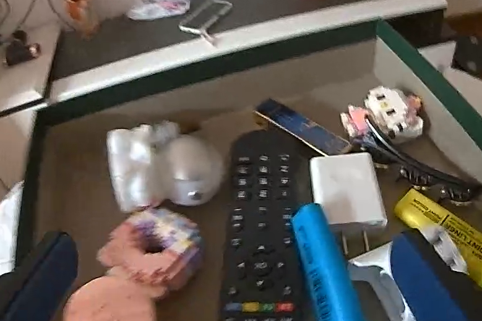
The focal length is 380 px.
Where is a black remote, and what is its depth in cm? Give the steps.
Pixel: (261, 247)
Endpoints: (224, 245), (297, 251)
Apparent size = sqrt((297 - 224)^2 + (251 - 245)^2) = 73 px
Actual size: about 4.0 cm
Distance = focal length * actual size / apparent size = 380 * 4.0 / 73 = 20.8 cm
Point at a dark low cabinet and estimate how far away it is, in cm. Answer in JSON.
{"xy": [239, 20], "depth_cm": 101.2}
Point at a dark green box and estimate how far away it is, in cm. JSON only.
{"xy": [443, 81], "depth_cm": 21.7}
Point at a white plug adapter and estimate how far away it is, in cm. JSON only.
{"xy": [349, 192], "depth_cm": 20.7}
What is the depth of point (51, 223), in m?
0.219
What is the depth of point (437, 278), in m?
0.079
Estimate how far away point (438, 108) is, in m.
0.229
